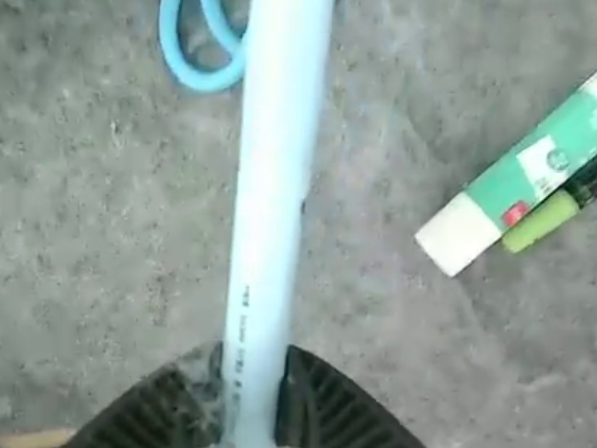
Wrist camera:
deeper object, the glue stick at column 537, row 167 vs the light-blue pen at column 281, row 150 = The glue stick.
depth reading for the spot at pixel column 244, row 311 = 11.4 cm.
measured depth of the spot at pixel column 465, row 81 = 21.5 cm.
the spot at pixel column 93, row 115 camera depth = 21.3 cm.
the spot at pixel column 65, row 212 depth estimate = 22.1 cm.
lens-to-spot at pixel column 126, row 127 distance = 21.4 cm.
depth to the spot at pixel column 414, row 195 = 22.5 cm.
